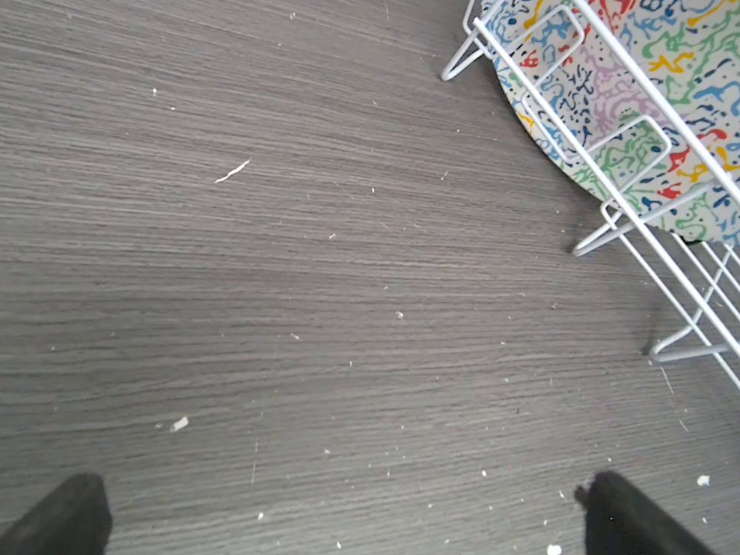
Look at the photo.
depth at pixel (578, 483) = 29.4 cm.
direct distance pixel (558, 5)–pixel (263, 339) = 26.2 cm.
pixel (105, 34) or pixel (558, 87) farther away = Pixel (558, 87).
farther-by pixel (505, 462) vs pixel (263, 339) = 4.2 cm.
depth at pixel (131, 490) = 19.1 cm.
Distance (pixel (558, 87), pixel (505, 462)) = 22.9 cm.
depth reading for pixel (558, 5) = 30.9 cm.
